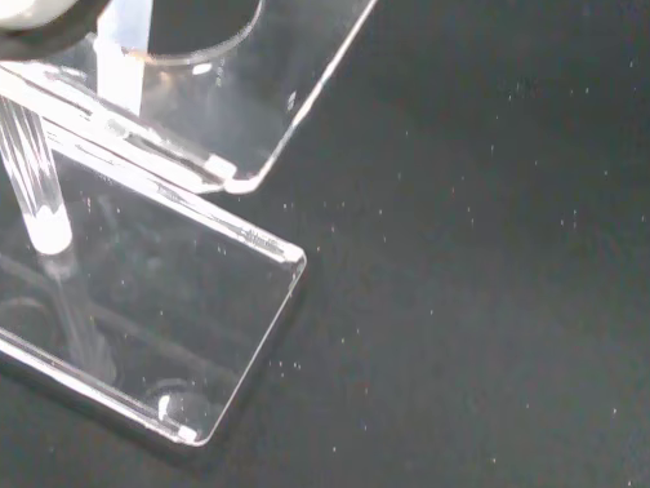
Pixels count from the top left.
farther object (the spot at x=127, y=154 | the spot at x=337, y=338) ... The spot at x=337, y=338.
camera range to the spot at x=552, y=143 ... 39.7 cm.
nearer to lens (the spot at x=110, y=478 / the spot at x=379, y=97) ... The spot at x=110, y=478.
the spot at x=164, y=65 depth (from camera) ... 16.2 cm.
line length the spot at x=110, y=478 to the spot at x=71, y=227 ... 10.7 cm.
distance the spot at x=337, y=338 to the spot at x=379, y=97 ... 13.2 cm.
